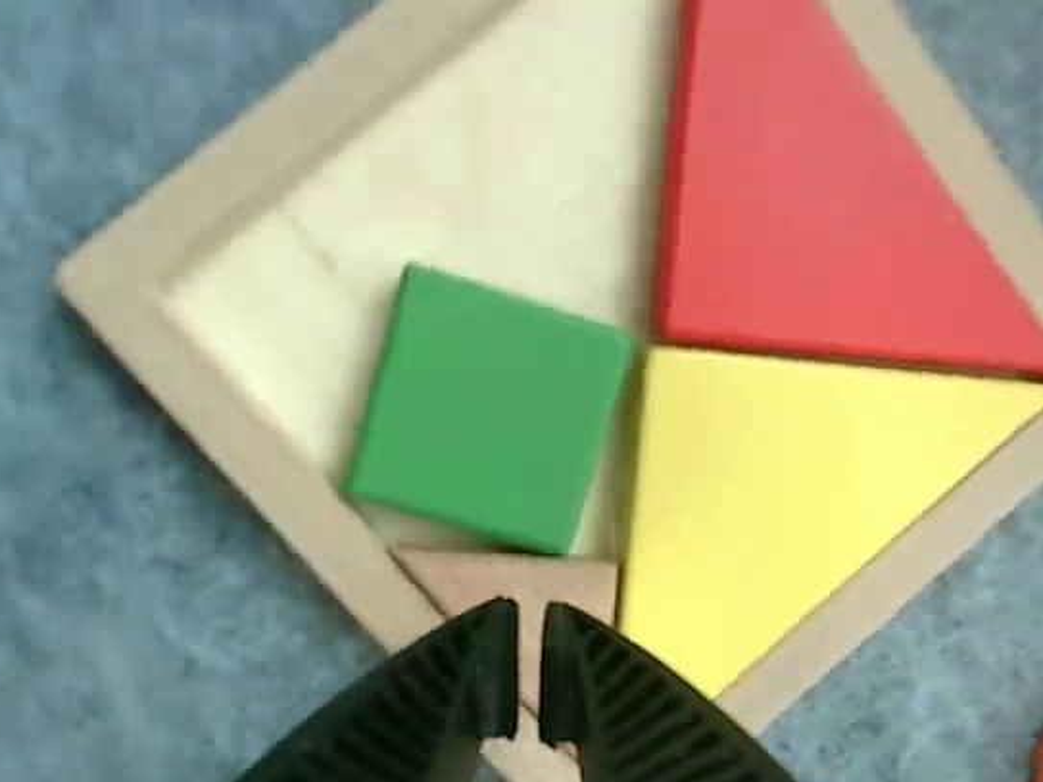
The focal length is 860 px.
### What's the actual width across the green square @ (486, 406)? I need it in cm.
About 3.6 centimeters, judging by the image.

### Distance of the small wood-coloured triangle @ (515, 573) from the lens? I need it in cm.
Its depth is about 13.8 centimeters.

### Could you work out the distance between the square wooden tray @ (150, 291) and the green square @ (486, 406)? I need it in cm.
Somewhere around 5.0 centimeters.

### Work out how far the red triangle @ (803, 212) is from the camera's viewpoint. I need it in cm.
Somewhere near 13.5 centimeters.

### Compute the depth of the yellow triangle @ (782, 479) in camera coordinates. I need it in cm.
That's 13.9 centimeters.

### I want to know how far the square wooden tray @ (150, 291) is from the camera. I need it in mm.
It's about 124 millimeters away.

